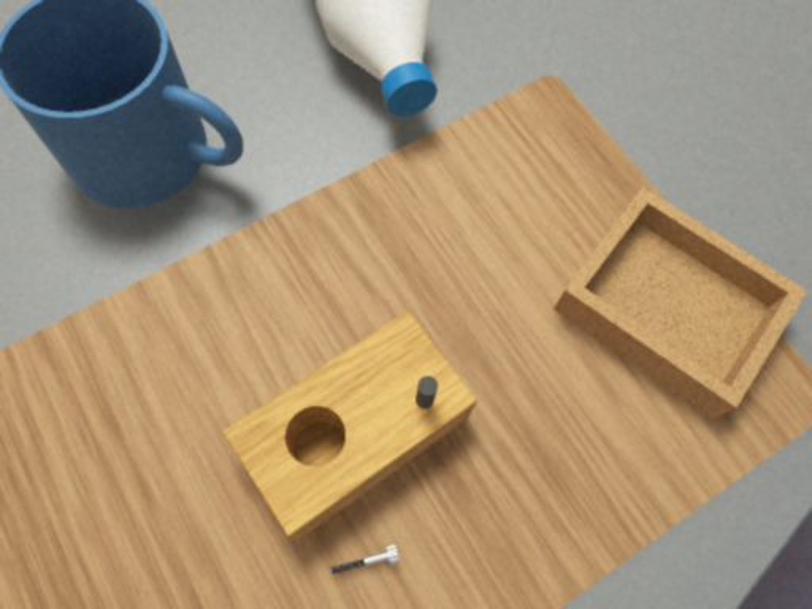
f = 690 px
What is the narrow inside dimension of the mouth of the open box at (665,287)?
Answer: Approximately 6.5 cm
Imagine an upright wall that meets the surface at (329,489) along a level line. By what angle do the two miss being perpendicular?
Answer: Approximately 0 degrees
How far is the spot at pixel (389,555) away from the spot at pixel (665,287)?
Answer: Approximately 20.5 cm
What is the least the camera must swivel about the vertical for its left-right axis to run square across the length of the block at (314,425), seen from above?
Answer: Approximately 50 degrees
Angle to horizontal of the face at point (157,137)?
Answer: Approximately 90 degrees
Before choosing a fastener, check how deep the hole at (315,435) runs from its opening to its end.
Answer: Approximately 3.4 cm
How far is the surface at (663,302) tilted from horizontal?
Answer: Approximately 0 degrees
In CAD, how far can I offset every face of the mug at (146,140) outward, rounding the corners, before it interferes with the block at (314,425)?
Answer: Approximately 12.3 cm
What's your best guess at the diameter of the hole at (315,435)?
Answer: Approximately 2.8 cm
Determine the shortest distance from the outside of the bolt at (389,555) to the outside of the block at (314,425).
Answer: Approximately 1.9 cm
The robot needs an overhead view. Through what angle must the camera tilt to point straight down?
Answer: Approximately 22 degrees
